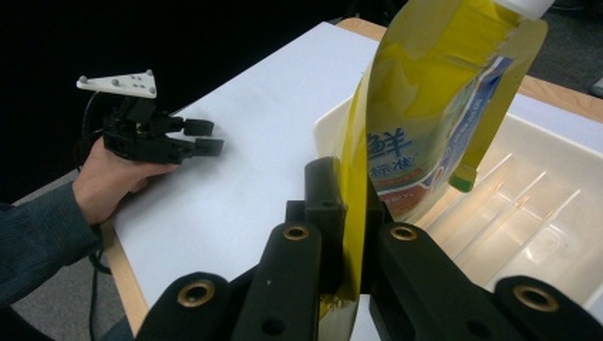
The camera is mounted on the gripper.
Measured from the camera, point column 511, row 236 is 0.290 m away.
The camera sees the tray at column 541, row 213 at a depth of 0.286 m.
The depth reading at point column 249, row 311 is 0.050 m.
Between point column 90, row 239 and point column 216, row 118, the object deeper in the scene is point column 216, row 118.
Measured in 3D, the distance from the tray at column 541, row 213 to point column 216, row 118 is 0.433 m.
